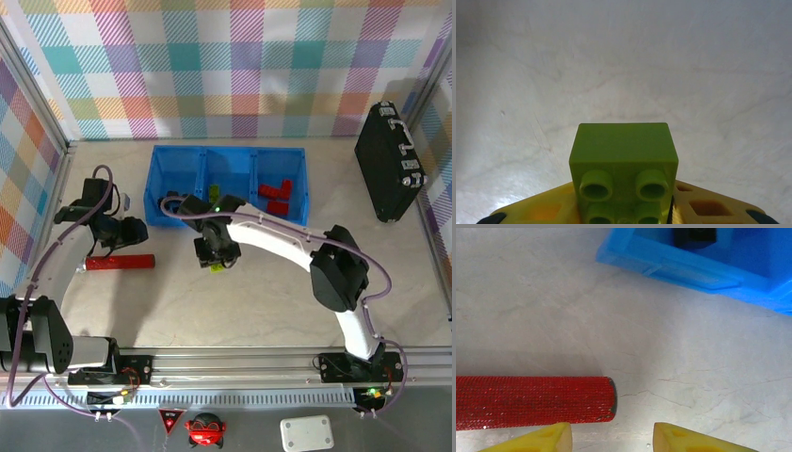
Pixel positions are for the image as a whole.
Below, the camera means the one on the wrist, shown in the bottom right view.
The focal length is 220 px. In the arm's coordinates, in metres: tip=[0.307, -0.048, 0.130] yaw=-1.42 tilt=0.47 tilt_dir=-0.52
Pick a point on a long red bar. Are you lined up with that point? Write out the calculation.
Long red bar: pixel (525, 403)
Going straight down, the gripper lands at: (580, 388)
Error right in the picture ≈ -0.041 m
Error up in the picture ≈ -0.007 m
Picture right, in the arm's axes = (cos(yaw), sin(yaw)) = (cos(-1.42), sin(-1.42)) = (0.150, -0.989)
Picture up, in the arm's axes = (-sin(yaw), cos(yaw)) = (0.989, 0.150)
Move = error right × picture right + error up × picture up = -0.041 × (0.150, -0.989) + (-0.007) × (0.989, 0.150) = (-0.013, 0.039) m
Goal = tip + move = (0.307, -0.048) + (-0.013, 0.039) = (0.294, -0.009) m
Distance to move = √((-0.013)² + 0.039²) = 0.041 m
Lined up (within 0.02 m)? 0.041 ≥ 0.02, so no
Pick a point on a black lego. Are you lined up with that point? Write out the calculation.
Black lego: pixel (697, 228)
Going straight down, the gripper lands at: (580, 388)
Error right in the picture ≈ 0.103 m
Error up in the picture ≈ 0.133 m
Picture right, in the arm's axes = (cos(yaw), sin(yaw)) = (cos(-1.42), sin(-1.42)) = (0.150, -0.989)
Picture up, in the arm's axes = (-sin(yaw), cos(yaw)) = (0.989, 0.150)
Move = error right × picture right + error up × picture up = 0.103 × (0.150, -0.989) + 0.133 × (0.989, 0.150) = (0.147, -0.082) m
Goal = tip + move = (0.307, -0.048) + (0.147, -0.082) = (0.454, -0.130) m
Distance to move = √(0.147² + (-0.082)²) = 0.168 m
Lined up (within 0.02 m)? 0.168 ≥ 0.02, so no
